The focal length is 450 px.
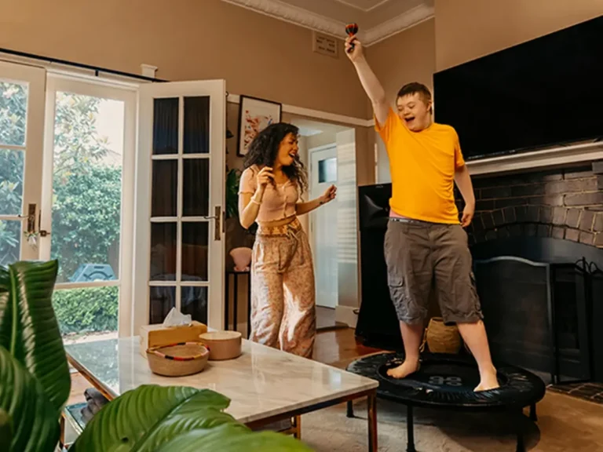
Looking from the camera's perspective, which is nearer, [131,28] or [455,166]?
[455,166]

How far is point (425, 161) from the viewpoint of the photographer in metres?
1.93

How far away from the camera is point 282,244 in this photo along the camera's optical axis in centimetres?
201

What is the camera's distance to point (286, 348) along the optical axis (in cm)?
201

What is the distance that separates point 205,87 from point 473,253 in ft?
7.52

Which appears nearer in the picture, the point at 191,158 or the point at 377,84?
the point at 377,84

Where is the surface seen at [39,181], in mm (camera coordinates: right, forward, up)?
(-1645, 2854, 279)

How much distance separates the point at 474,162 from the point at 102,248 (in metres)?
2.65

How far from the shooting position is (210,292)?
10.5 ft

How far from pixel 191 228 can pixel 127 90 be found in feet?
3.67

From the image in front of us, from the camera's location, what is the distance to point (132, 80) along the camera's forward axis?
3.24m

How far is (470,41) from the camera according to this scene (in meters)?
3.26

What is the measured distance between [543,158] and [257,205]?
1.85 meters

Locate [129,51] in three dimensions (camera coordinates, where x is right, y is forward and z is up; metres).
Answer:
(-1.23, 3.25, 1.25)

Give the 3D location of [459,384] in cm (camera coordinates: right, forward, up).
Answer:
(68, 196, -69)

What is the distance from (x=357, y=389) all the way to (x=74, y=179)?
266 cm

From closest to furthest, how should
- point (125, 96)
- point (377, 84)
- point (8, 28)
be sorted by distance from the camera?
point (377, 84) → point (8, 28) → point (125, 96)

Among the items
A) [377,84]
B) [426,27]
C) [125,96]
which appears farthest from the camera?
[426,27]

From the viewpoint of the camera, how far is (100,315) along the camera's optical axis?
3.20m

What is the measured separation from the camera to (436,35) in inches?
137

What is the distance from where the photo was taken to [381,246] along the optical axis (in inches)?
143

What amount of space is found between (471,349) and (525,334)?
1.26 meters
